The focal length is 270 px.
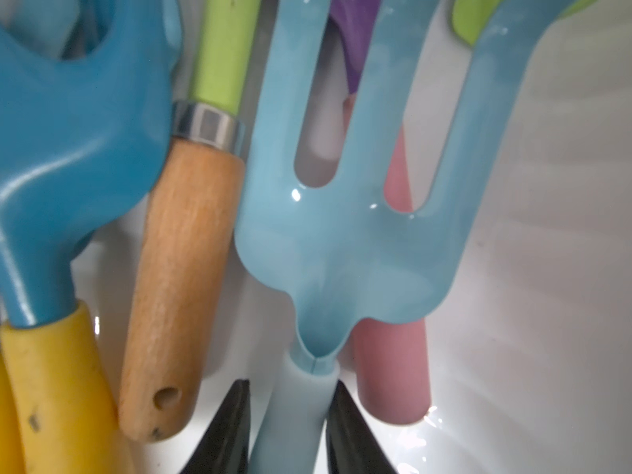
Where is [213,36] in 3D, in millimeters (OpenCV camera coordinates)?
(-26, -46, 64)

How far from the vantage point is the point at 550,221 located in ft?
0.345

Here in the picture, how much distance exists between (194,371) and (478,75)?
0.110 metres

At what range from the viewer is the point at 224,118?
64 millimetres

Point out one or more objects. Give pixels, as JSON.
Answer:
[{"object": "pale blue hand rake", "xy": [346, 246]}]

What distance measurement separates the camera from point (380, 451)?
0.066m

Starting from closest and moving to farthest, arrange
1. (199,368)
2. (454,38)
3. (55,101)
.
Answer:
(55,101) → (199,368) → (454,38)

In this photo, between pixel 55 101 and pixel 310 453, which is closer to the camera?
pixel 55 101

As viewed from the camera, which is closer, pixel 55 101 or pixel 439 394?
pixel 55 101

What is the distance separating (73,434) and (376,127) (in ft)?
0.362

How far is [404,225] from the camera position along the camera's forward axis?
80 mm

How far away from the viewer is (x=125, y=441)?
0.072 metres

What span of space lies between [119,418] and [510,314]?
0.447ft

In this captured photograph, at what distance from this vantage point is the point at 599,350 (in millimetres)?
91

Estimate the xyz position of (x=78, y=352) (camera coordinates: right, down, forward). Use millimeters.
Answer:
(-61, 28, 61)

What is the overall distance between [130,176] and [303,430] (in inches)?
2.97

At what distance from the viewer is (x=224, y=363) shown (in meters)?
0.096

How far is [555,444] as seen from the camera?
0.310 ft
